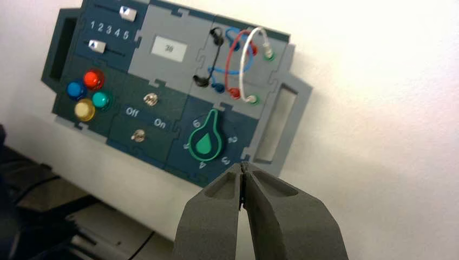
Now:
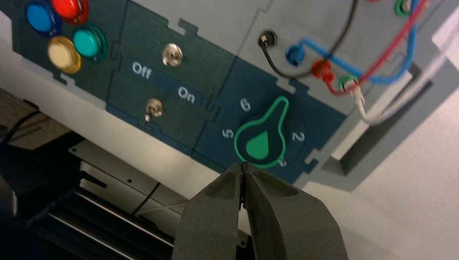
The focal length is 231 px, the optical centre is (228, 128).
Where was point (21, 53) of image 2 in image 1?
[57, 113]
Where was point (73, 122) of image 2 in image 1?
[78, 176]
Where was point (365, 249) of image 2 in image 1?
out of view
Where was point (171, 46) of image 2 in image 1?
[150, 94]
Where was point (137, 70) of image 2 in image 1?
[129, 112]
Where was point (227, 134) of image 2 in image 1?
[186, 146]
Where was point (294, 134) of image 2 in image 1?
[230, 138]
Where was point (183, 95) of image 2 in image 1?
[157, 123]
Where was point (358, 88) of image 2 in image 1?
[259, 101]
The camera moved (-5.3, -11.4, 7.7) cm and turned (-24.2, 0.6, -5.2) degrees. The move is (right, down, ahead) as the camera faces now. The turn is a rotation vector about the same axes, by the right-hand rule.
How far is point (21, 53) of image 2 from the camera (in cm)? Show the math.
Same point in image 1: (57, 113)
Lens distortion: small
Without the rotation = (57, 113) rotated by (24.2, -0.6, 5.2) degrees = (35, -14)
Shift in y = -14 - 53 = -67 px
Pixels from centre = -14 - 128 = -142 px
Depth = (focal length · move down - pixels from centre · move ahead) / shift = (231 · (-11.4) - (-142) · 7.7) / (-67) = (-2633.4 - (-1093.4)) / (-67) = -1540 / (-67) = 23.0 cm
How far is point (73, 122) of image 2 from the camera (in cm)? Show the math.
Same point in image 1: (78, 176)
Lens distortion: small
Without the rotation = (78, 176) rotated by (24.2, -0.6, 5.2) degrees = (73, 63)
Shift in y = 63 - 122 = -59 px
Pixels from centre = 63 - 128 = -65 px
Depth = (focal length · move down - pixels from centre · move ahead) / shift = (231 · (-11.4) - (-65) · 7.7) / (-59) = (-2633.4 - (-500.5)) / (-59) = -2132.9 / (-59) = 36.2 cm
